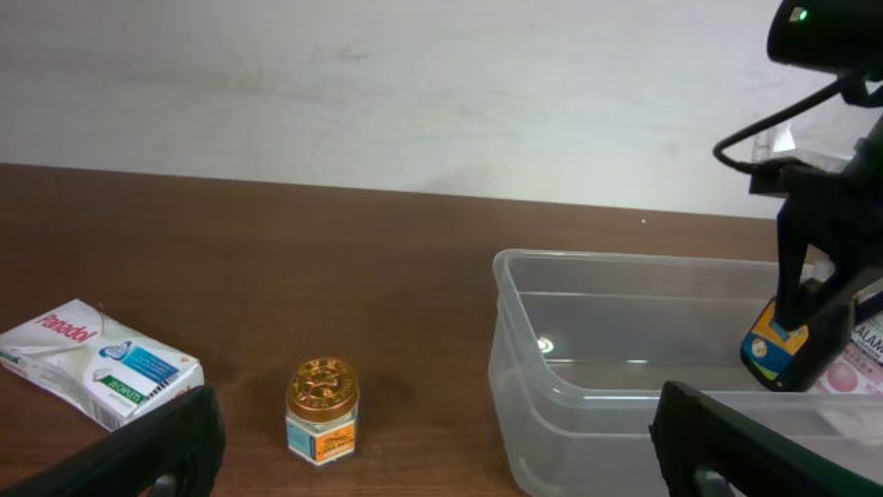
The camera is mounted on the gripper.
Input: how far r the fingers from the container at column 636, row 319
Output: Roughly 12 in
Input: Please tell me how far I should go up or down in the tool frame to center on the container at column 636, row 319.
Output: Down by 5 in
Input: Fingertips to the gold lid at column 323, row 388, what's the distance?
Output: Roughly 7 in
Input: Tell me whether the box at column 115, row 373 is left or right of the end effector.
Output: Left
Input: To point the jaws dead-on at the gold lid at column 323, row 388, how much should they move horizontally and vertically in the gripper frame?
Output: Left by 3 in / down by 4 in
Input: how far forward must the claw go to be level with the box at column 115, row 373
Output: Roughly 5 in
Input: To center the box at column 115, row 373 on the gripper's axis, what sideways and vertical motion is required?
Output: Left by 7 in / down by 4 in
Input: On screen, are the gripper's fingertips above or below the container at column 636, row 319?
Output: Below
